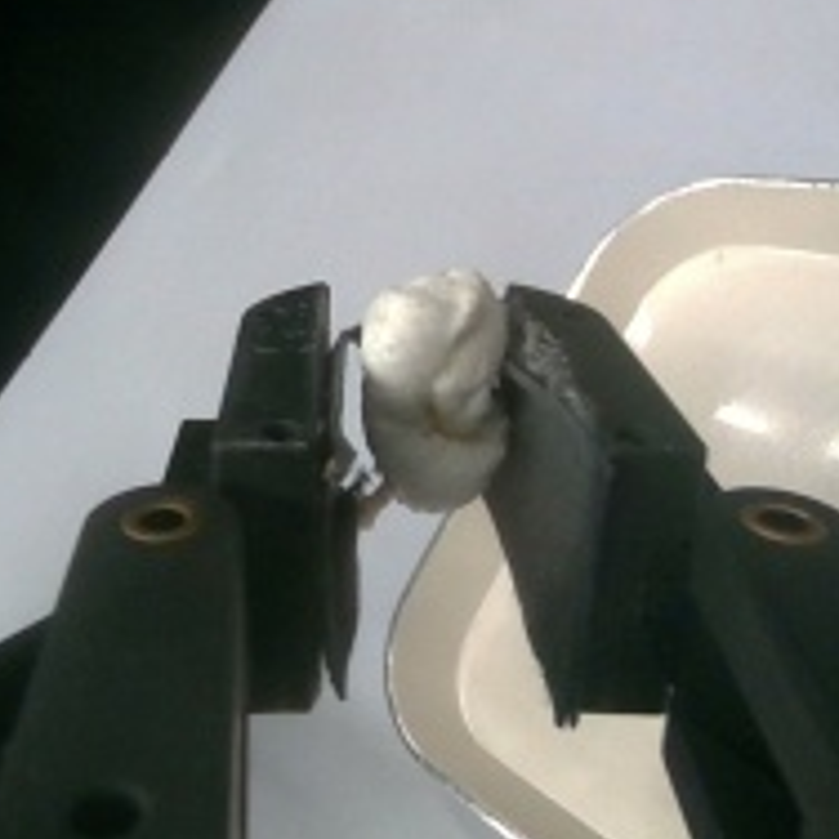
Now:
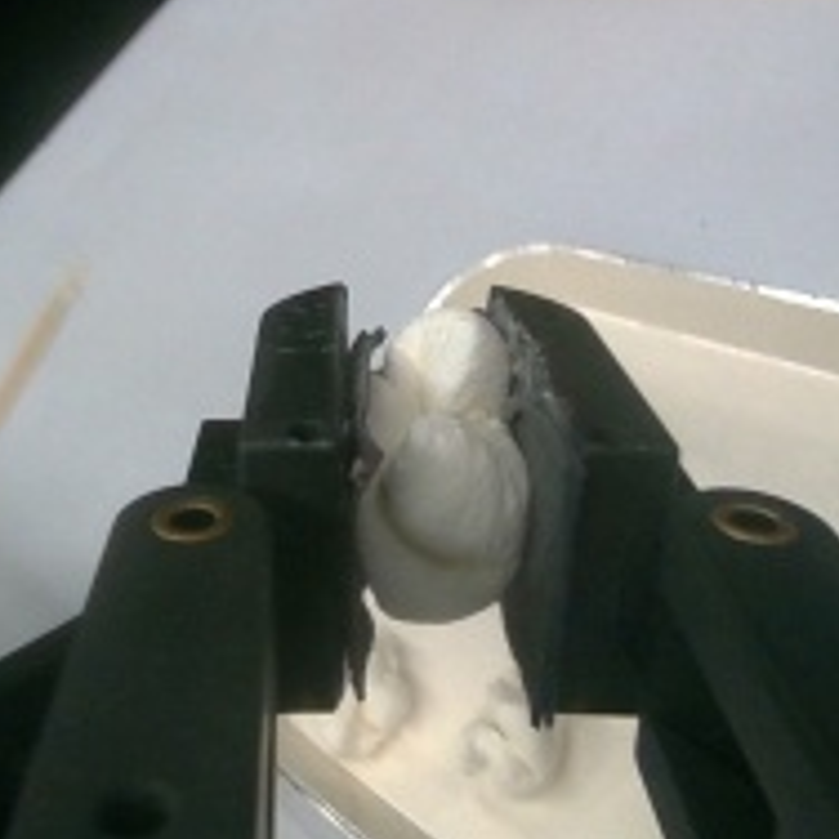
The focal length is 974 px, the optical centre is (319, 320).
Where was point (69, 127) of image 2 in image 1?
[190, 135]
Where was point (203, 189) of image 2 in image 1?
[329, 177]
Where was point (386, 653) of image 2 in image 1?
hidden
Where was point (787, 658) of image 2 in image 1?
on the gripper
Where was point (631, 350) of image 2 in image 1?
[834, 286]
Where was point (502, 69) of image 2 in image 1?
out of view
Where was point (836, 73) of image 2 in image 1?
out of view
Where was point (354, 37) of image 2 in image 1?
out of view
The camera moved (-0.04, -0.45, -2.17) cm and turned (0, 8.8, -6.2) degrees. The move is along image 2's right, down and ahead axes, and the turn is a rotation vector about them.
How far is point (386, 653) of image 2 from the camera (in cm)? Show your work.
Match in image 1: hidden, so can't triangulate
Estimated depth ≈ 23.6 cm
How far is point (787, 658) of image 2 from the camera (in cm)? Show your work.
Match in image 1: it moves with the camera, so can't triangulate
Estimated depth ≈ 5.7 cm
